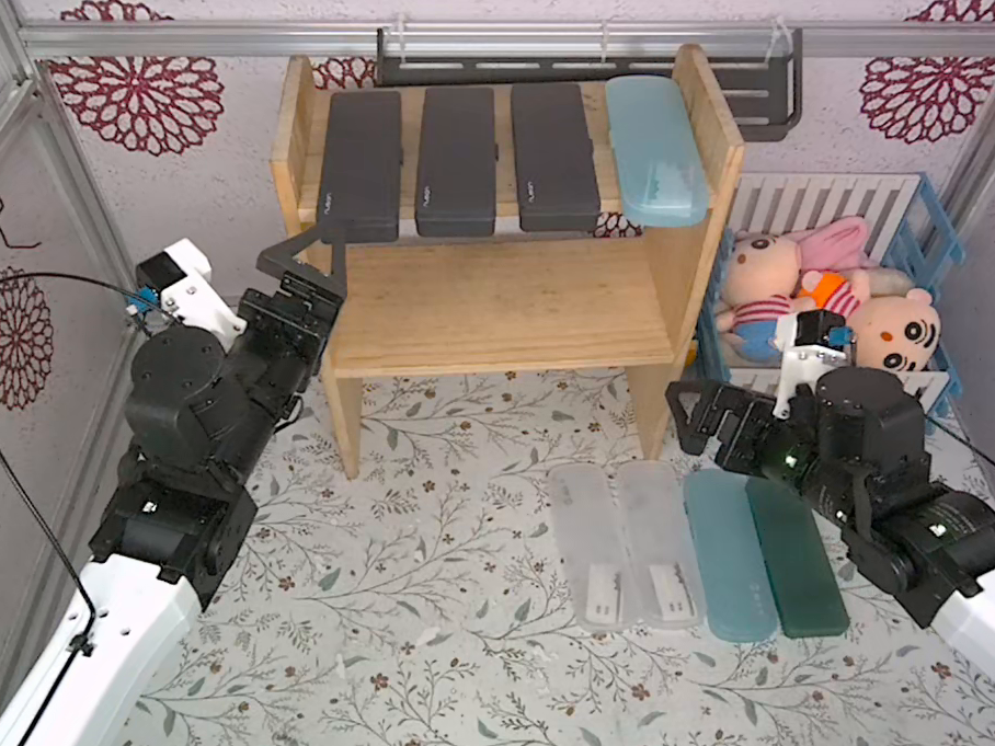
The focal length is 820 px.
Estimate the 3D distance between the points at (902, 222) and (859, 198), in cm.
8.4
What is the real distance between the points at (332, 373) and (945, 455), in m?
0.803
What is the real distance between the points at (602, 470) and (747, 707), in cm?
32.0
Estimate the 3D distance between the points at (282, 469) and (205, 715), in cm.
30.8
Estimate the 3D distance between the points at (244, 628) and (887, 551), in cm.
67.8
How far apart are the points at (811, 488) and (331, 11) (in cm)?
73.9
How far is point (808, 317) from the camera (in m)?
0.662
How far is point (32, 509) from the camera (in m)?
0.451
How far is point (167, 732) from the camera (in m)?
0.846
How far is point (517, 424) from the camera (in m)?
1.099
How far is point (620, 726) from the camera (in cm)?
84.9
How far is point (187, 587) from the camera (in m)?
0.502
